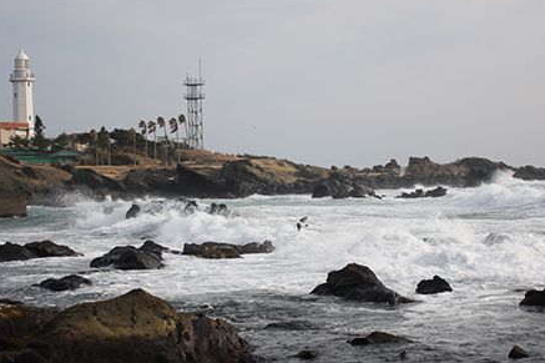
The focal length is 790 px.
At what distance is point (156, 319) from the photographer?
37.6 feet

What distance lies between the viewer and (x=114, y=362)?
419 inches

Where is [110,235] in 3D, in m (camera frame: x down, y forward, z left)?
(2.56, 37.81, 7.73)

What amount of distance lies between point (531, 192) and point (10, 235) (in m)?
34.6

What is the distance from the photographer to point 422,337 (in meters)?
13.5

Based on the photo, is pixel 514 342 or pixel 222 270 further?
pixel 222 270

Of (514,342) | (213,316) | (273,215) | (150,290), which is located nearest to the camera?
(514,342)

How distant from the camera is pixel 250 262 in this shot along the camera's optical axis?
2531cm

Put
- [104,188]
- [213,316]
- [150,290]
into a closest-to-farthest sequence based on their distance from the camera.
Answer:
[213,316], [150,290], [104,188]

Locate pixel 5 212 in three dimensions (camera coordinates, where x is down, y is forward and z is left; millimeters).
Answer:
(2009, 51097, 17130)

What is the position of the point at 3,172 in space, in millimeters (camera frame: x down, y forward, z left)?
(-742, 68537, 23174)

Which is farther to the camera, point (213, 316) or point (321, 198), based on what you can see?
point (321, 198)

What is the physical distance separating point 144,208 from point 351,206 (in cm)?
1965

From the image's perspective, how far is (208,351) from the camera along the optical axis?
1131 centimetres

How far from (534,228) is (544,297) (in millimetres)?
17455

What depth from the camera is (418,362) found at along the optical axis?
11704 millimetres

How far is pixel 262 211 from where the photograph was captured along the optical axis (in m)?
54.7

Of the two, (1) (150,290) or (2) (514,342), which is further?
(1) (150,290)

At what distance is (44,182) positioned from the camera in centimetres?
7038

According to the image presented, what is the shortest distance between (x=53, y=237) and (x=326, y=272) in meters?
19.0

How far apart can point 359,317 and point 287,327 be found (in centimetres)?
168

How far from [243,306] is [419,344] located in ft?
17.3

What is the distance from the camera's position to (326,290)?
61.2ft
